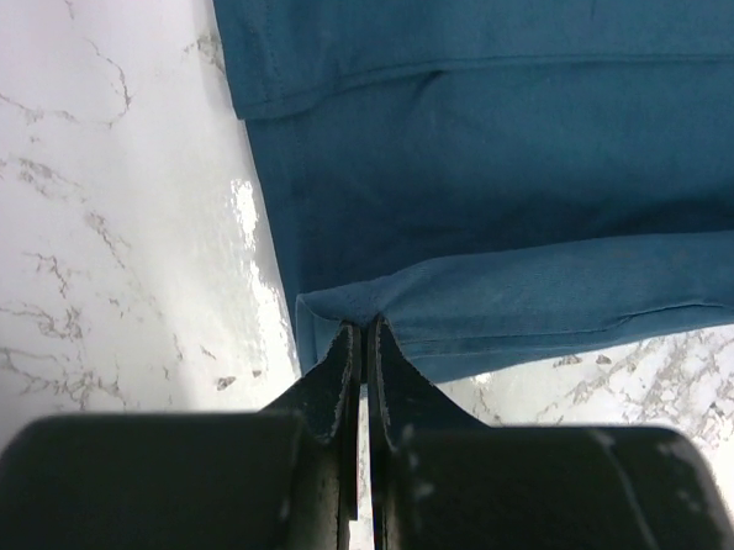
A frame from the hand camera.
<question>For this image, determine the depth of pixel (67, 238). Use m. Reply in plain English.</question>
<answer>It's 0.197 meters away.</answer>
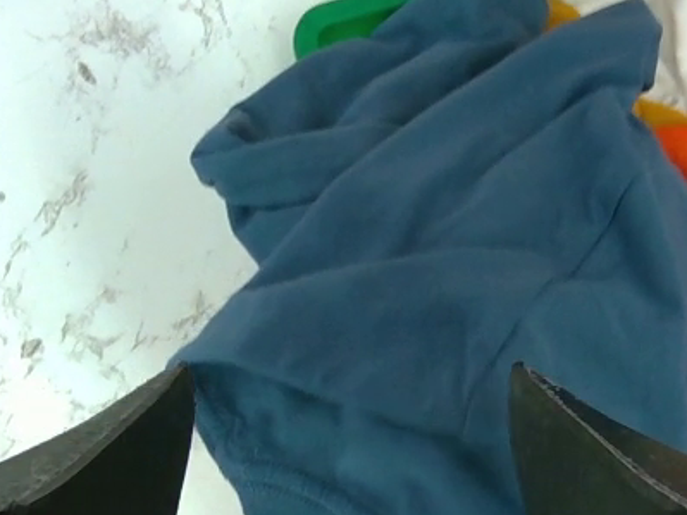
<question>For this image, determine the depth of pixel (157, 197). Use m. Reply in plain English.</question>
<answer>It's 0.370 meters away.</answer>
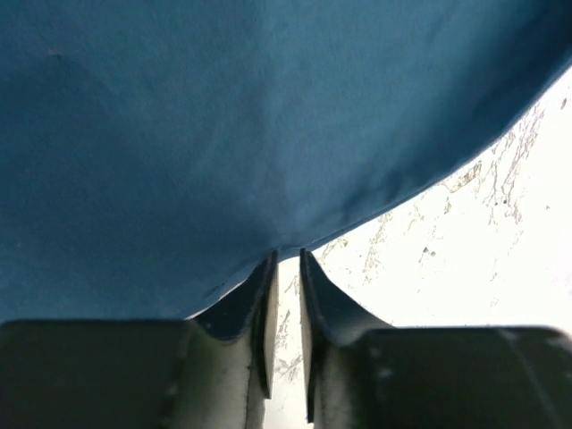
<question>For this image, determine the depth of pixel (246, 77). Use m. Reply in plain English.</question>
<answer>It's 0.126 meters away.</answer>
